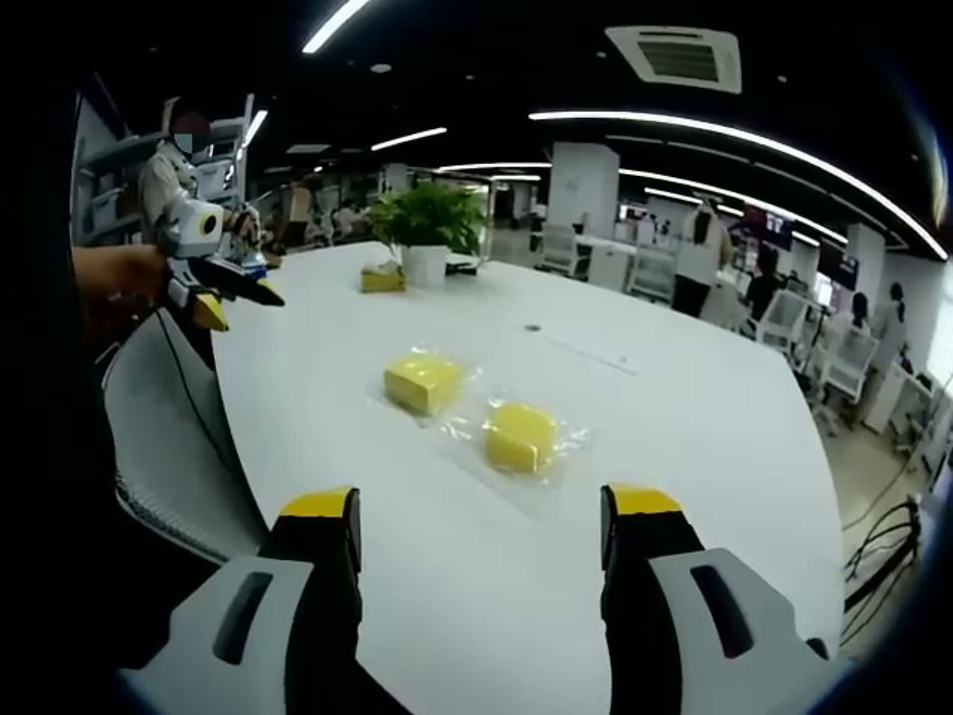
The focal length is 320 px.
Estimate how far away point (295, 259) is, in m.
1.451
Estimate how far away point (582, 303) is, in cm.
89.2
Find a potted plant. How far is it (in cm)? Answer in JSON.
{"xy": [432, 219], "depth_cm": 83.8}
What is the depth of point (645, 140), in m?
3.730
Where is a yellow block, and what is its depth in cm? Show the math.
Position in the image: (521, 440)
Edges: (489, 431), (555, 444)
Apparent size = sqrt((555 - 489)^2 + (444 - 431)^2) = 67 px
Actual size ≈ 7.1 cm
Depth = focal length * actual size / apparent size = 320 * 7.1 / 67 = 33.9 cm
